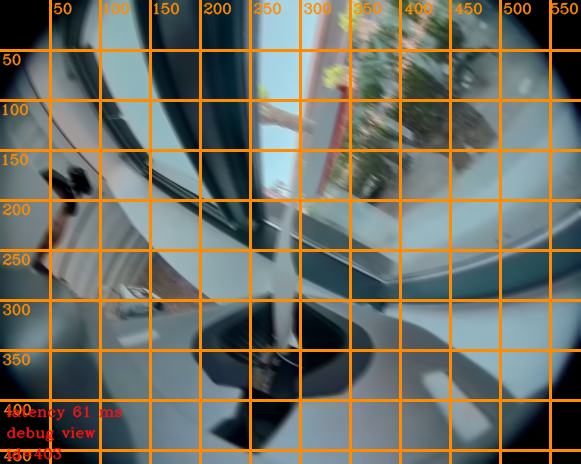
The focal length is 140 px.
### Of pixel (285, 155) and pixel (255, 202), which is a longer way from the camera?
pixel (255, 202)

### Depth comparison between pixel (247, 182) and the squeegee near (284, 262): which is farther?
pixel (247, 182)

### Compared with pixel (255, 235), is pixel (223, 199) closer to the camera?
yes

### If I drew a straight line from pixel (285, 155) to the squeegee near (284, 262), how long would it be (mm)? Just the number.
259

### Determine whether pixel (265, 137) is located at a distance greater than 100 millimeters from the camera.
yes

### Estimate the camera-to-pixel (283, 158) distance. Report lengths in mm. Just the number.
290

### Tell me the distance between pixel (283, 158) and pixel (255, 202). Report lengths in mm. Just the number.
179

